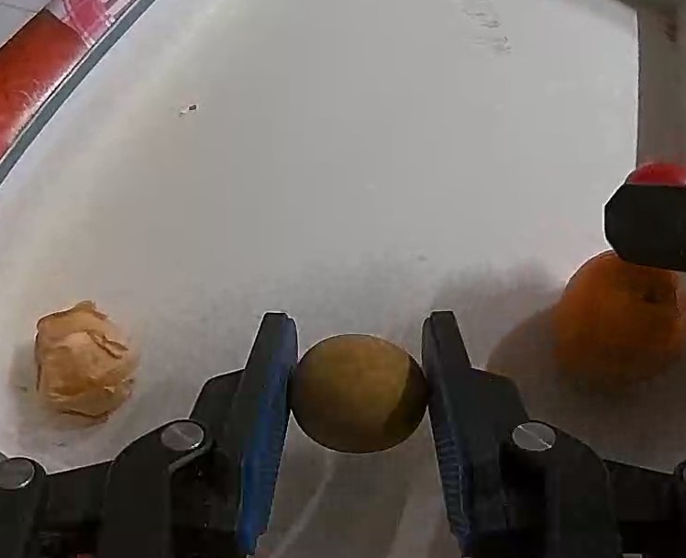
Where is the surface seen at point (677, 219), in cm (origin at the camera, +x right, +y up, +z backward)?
(7.0, 1.0, -10.4)

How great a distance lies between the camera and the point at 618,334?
0.131 m

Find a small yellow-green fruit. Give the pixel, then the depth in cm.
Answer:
(359, 392), 10.5 cm

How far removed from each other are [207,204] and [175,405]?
6.4 cm

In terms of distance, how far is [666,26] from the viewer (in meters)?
0.225

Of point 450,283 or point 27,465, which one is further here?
point 450,283

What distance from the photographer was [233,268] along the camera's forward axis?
16.7cm

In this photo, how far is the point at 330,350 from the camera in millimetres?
112

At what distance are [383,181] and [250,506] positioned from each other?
12.5 centimetres

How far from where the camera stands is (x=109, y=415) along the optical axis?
146mm

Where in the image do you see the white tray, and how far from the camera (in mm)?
[354,69], 202 mm

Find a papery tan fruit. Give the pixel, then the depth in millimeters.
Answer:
[82,372], 130 millimeters

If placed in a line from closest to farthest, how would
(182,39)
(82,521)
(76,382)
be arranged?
(82,521)
(76,382)
(182,39)

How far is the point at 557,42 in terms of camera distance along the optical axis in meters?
0.213

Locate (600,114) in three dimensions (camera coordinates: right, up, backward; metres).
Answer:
(0.101, 0.061, -0.198)

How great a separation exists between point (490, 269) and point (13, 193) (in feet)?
0.481

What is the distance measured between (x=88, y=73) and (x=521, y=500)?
0.551ft

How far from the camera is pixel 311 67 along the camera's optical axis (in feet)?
0.662

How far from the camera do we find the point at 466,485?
0.256 feet

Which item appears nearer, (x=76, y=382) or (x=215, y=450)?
(x=215, y=450)
